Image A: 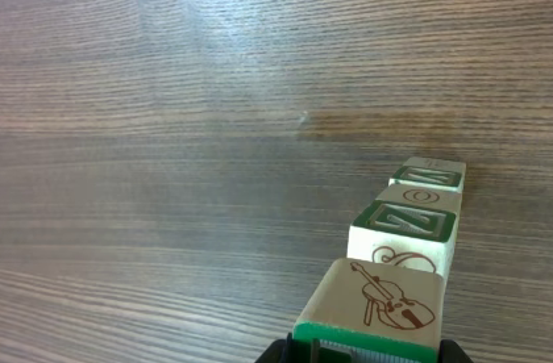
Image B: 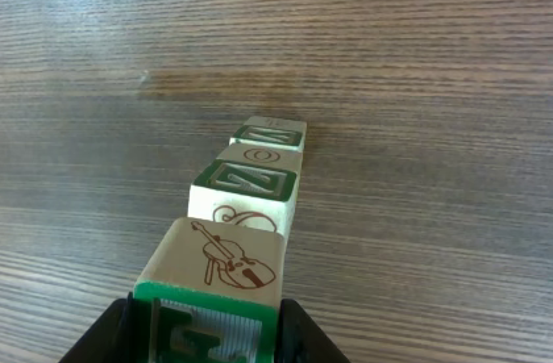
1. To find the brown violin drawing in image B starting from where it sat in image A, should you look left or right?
left
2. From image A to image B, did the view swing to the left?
no
